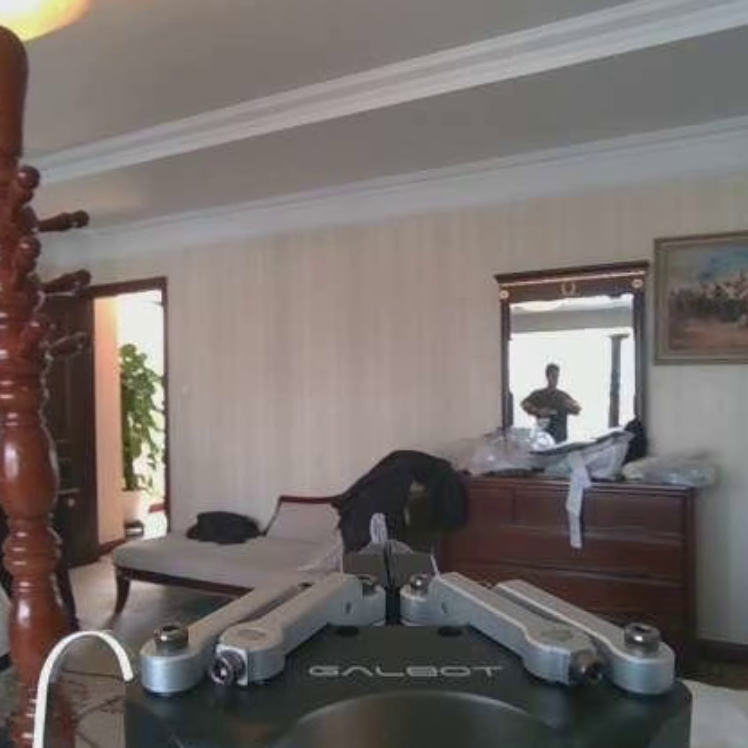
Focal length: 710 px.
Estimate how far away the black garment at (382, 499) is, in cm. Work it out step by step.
True size ~ 59.7 cm
Edges: (337, 511), (460, 481)
Size in the image = sqrt((460 - 337)**2 + (511 - 481)**2) = 127 px
Depth = focal length * true size / size in the image = 710 * 59.7 / 127 = 333.8 cm
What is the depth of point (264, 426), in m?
4.517
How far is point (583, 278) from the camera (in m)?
3.496
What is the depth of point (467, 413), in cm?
387.1
